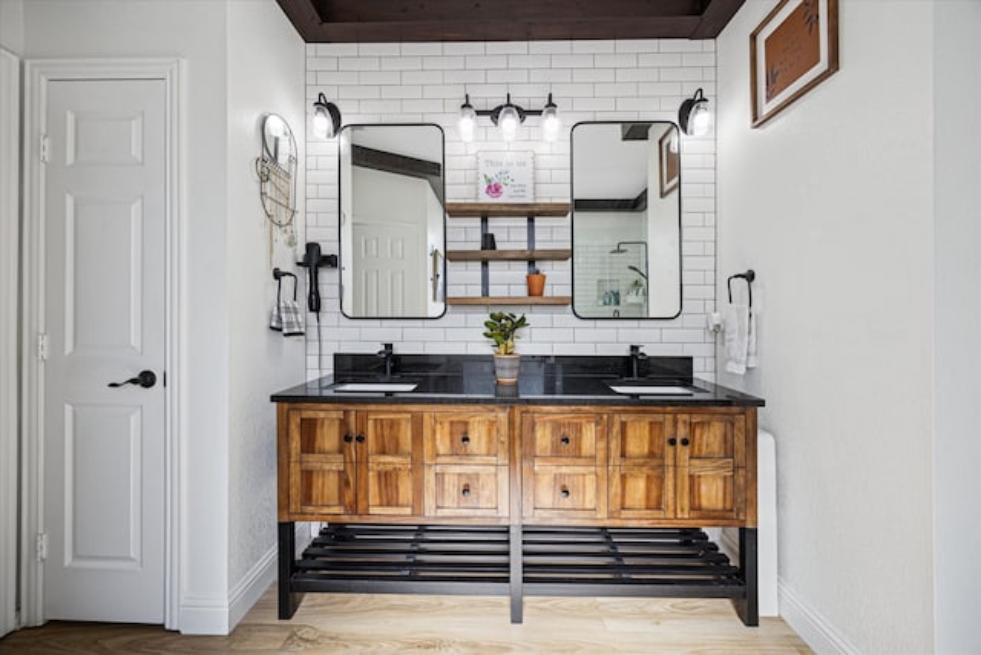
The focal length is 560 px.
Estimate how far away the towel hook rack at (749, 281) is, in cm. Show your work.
Edges: (749, 269), (749, 307)
True size ≈ 17.7 cm
Size in the image = 307 - 269 = 38 px
Depth = focal length * true size / size in the image = 560 * 17.7 / 38 = 260.8 cm
